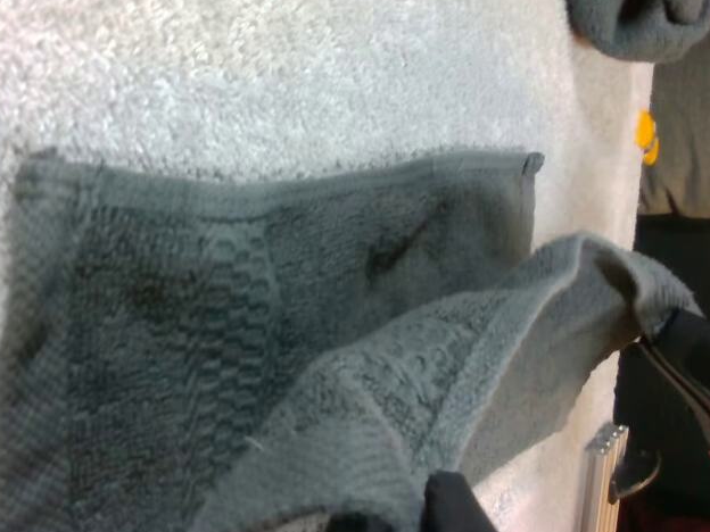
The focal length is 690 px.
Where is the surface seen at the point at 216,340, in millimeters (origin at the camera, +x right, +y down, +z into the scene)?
(-39, 21, 195)

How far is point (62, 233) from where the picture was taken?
0.145 meters

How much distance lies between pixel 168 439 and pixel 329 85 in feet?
0.371

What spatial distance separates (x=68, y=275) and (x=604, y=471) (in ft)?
1.631

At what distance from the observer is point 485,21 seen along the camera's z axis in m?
0.302

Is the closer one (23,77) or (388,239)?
(23,77)

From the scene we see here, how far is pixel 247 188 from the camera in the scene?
18.9 centimetres

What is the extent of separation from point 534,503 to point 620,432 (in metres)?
0.143

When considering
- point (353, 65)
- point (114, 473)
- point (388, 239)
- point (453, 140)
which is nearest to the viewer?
point (114, 473)

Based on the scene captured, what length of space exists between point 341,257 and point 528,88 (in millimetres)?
182

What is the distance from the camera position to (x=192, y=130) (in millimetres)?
170

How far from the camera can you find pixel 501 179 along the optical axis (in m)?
0.341

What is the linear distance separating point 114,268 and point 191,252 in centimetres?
2.2

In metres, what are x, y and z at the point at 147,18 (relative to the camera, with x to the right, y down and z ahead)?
(-0.045, -0.054, 0.154)

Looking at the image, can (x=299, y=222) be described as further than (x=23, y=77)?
Yes

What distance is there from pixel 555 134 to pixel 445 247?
15.4 cm

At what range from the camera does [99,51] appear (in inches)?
5.74

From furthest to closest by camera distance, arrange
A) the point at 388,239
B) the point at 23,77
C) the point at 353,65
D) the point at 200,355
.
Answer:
the point at 388,239, the point at 353,65, the point at 200,355, the point at 23,77

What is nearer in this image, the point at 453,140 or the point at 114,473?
the point at 114,473

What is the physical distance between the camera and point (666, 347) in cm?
25.3

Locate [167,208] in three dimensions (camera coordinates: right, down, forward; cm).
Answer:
(-4.4, -1.4, 16.7)

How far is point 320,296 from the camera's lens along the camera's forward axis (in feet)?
0.741

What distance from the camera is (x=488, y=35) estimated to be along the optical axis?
0.307 m
